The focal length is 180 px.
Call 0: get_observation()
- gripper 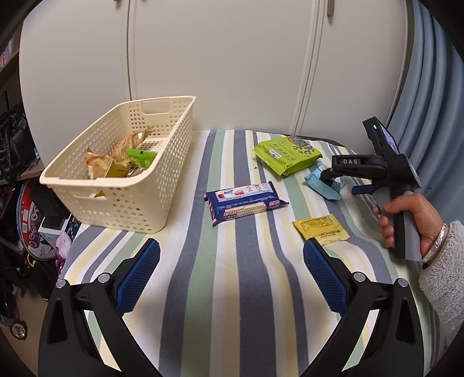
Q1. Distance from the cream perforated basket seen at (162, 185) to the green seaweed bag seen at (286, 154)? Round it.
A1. 24 cm

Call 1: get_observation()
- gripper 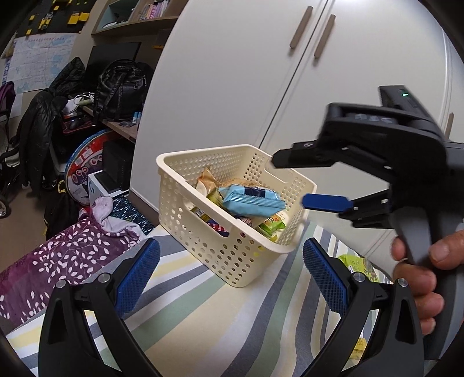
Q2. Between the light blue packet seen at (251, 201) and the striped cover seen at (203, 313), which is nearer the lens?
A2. The striped cover

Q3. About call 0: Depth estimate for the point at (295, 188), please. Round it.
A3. 31 cm

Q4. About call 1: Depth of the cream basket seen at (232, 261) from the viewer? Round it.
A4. 19 cm

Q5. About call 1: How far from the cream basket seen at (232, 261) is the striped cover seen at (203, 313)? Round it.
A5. 7 cm

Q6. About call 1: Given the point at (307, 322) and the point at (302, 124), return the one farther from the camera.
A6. The point at (302, 124)

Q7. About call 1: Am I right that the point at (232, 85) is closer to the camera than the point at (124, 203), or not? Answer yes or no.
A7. Yes

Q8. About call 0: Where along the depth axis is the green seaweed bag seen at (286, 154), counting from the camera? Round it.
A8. 33 cm

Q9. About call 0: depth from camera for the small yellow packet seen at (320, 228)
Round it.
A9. 23 cm

